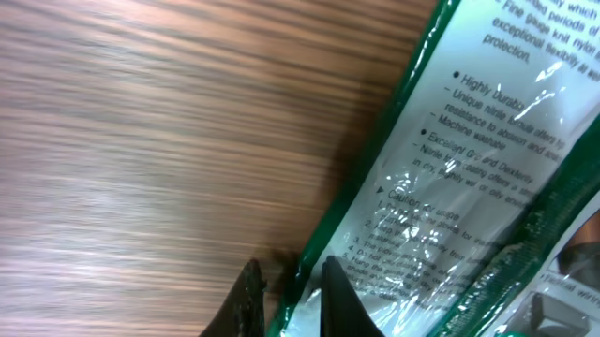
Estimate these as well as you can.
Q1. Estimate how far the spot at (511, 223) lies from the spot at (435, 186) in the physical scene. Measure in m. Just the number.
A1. 0.031

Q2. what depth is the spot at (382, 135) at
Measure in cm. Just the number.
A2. 8.9

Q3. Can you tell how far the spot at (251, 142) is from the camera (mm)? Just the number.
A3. 85

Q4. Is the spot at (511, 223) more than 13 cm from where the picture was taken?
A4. No

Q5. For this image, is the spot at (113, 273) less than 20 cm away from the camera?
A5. Yes

